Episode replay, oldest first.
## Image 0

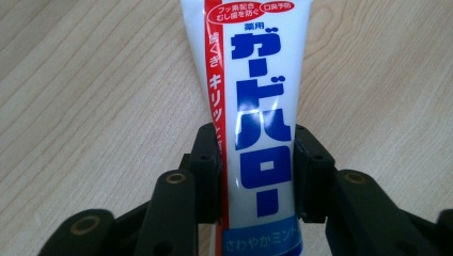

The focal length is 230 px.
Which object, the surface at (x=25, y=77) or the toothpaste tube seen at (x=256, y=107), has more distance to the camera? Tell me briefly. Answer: Probably the surface at (x=25, y=77).
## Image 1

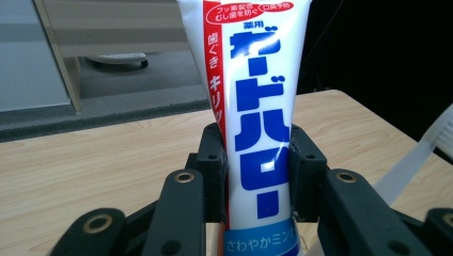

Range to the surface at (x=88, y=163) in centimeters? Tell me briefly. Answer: Looks like 32.2 centimeters.
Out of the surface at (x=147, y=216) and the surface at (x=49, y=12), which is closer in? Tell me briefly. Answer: That would be the surface at (x=147, y=216).
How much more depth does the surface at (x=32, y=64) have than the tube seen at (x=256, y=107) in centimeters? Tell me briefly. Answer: 91.0 centimeters more distance.
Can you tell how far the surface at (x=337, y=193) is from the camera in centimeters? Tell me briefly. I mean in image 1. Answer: Looks like 6.4 centimeters.
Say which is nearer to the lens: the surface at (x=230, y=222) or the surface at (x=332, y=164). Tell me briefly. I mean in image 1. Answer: It's the surface at (x=230, y=222).
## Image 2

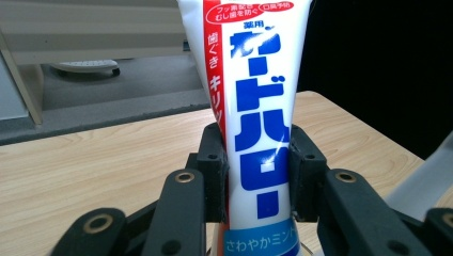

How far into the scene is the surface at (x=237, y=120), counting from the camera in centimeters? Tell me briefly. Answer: The depth is 8.9 centimeters.
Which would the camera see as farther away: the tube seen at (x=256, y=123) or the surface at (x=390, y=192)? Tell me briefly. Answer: Farther: the surface at (x=390, y=192)
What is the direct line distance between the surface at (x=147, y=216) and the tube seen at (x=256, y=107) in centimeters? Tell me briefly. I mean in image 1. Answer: Roughly 5.3 centimeters in a straight line.
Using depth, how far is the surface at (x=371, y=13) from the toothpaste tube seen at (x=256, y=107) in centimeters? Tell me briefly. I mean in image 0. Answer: About 10.2 centimeters.
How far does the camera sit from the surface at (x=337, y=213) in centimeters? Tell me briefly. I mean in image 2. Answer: It's about 6.3 centimeters away.
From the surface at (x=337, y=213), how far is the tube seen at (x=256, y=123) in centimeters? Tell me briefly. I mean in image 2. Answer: Best guess: 4.1 centimeters.
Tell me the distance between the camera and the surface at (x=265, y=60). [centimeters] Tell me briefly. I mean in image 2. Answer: Depth: 9.0 centimeters.
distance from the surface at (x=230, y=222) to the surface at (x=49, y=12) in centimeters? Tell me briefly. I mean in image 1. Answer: 123.5 centimeters
